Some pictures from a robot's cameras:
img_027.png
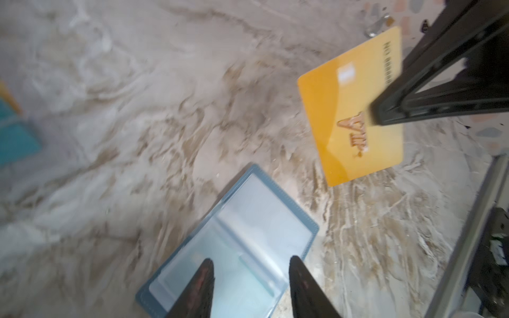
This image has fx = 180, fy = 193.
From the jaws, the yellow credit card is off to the right as seen in the photo.
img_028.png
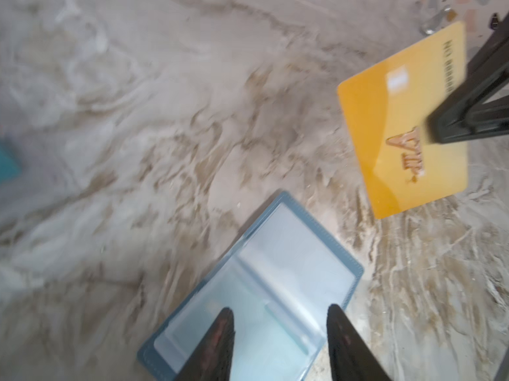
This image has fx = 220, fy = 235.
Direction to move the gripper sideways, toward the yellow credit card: right.
